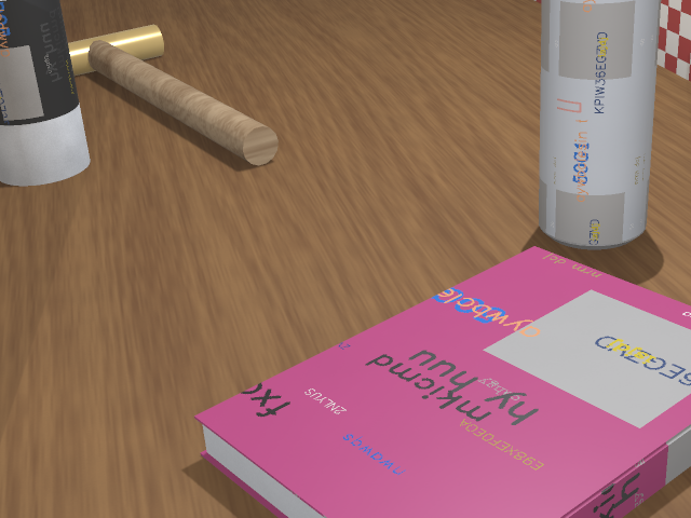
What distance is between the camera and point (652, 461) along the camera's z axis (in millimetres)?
353

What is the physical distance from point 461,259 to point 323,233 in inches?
3.15

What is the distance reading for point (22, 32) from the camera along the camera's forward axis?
0.613 meters

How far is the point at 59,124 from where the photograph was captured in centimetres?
64.6

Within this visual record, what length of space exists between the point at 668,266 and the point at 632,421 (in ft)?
0.508

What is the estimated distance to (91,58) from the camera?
2.786ft

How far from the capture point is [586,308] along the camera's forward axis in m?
0.439

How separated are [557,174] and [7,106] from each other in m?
0.332

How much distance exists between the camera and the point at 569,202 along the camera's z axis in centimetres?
51.3

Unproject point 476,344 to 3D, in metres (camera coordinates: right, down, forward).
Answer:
(0.052, 0.034, 0.419)

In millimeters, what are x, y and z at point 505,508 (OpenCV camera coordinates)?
(50, 78, 332)

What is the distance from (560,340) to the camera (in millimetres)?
418

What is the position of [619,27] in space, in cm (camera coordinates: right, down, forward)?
(12.1, -10.2, 46.9)

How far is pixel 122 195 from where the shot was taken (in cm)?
62.8

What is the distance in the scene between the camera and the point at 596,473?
0.345 meters
